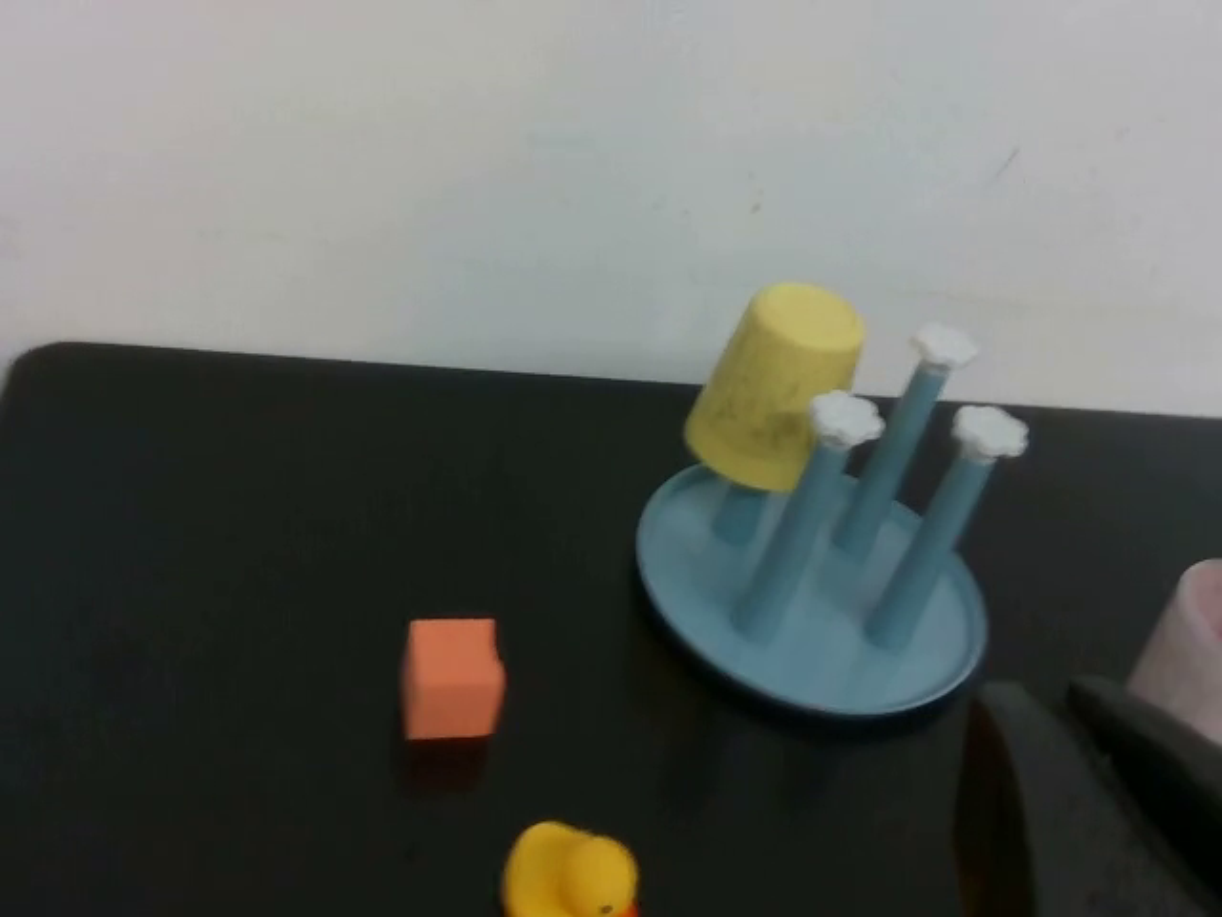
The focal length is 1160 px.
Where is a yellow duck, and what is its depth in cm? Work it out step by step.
Location: (566, 870)
Edges: (506, 869), (634, 869)
Span in pixels = 634 - 506 = 128 px
Physical span ≈ 5.1 cm
Distance from the camera = focal length · physical span / span in pixels = 1160 · 5.1 / 128 = 46.2 cm
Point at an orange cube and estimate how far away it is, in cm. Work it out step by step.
Location: (451, 686)
Edges: (453, 619), (453, 736)
Span in pixels = 736 - 619 = 117 px
Physical span ≈ 4.9 cm
Distance from the camera = focal length · physical span / span in pixels = 1160 · 4.9 / 117 = 48.6 cm
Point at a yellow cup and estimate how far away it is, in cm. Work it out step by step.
Location: (791, 352)
Edges: (727, 476), (829, 292)
Span in pixels = √((829 - 727)² + (476 - 292)²) = 210 px
Physical span ≈ 10.5 cm
Distance from the camera = focal length · physical span / span in pixels = 1160 · 10.5 / 210 = 58.0 cm
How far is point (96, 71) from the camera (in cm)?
56.4
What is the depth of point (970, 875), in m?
0.111
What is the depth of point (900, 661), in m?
0.595
